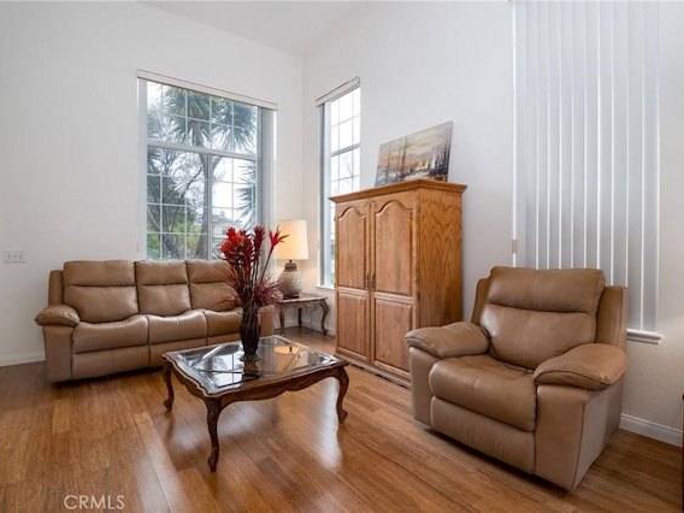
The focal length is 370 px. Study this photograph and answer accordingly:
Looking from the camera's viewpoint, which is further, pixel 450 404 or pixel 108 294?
pixel 108 294

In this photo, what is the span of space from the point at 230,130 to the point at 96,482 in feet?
14.0

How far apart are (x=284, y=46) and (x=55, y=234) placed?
12.0ft

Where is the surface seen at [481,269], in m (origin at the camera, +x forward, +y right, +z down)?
(3.16, 1.16, 0.11)

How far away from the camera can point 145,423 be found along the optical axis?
236cm

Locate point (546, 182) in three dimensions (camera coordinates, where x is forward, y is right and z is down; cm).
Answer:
(275, 148, -54)

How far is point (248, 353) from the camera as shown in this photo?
7.92 feet

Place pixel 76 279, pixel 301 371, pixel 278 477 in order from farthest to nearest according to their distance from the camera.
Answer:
pixel 76 279 → pixel 301 371 → pixel 278 477

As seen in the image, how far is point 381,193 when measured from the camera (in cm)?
327

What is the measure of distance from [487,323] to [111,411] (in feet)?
8.74

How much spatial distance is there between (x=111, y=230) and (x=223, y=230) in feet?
4.32

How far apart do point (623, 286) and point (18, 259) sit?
5.04 m

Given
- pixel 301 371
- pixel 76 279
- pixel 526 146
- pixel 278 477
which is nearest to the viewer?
pixel 278 477

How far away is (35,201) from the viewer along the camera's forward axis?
3.61 metres

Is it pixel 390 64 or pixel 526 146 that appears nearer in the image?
pixel 526 146

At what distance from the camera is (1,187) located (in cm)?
345

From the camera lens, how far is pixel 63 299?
11.1 feet

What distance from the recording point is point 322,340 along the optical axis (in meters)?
4.51

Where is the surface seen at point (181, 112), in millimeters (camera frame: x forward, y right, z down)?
(4565, -2006, -1792)

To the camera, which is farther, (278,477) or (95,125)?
(95,125)

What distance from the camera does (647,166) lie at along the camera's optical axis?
2.27m

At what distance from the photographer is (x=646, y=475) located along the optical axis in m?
1.91

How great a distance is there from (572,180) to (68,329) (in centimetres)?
399
